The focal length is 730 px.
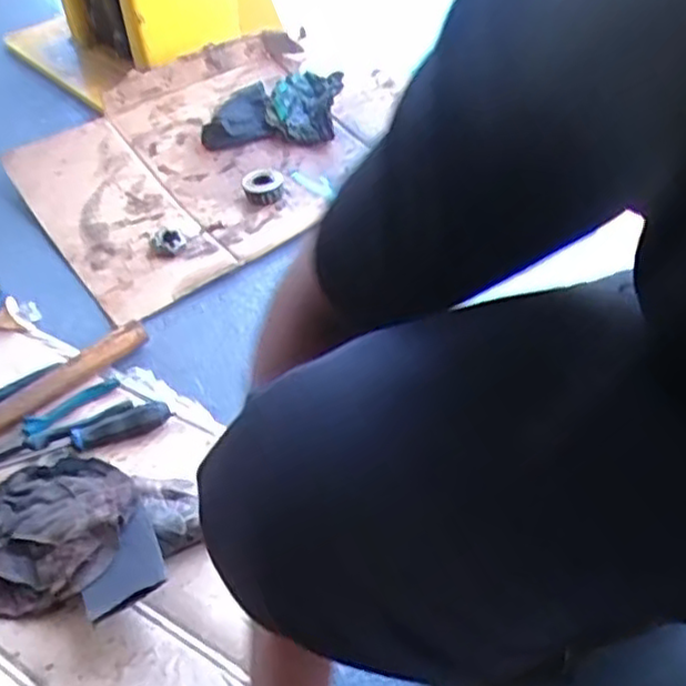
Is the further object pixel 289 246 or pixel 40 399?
pixel 289 246

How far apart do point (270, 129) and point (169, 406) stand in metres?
0.584

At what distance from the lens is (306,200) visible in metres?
1.051

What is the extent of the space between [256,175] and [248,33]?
0.445 meters

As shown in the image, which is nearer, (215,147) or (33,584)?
(33,584)

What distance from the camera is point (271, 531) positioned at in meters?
0.344

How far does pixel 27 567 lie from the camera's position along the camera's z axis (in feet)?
2.097

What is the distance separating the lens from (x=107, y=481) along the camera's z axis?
2.280 ft

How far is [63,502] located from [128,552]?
0.279ft

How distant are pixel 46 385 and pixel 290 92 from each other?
689mm

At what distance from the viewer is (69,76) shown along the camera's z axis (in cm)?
160.0

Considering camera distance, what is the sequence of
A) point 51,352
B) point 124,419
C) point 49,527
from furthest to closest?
point 51,352
point 124,419
point 49,527

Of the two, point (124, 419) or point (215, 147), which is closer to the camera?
point (124, 419)

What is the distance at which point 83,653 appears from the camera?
0.600 metres

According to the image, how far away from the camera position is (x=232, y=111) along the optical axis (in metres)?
1.196

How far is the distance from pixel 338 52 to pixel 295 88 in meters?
0.148

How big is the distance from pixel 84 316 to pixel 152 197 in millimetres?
260

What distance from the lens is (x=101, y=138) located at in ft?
3.614

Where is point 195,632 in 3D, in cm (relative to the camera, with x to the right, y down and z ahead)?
(-12.4, 24.3, 61.4)

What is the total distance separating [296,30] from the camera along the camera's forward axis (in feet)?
4.472

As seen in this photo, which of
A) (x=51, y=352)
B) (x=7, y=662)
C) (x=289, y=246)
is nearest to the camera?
(x=7, y=662)

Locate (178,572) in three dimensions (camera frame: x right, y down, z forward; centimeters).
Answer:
(-14.4, 20.0, 63.8)

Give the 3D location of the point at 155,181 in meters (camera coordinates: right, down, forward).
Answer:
(-0.282, -0.243, 1.100)
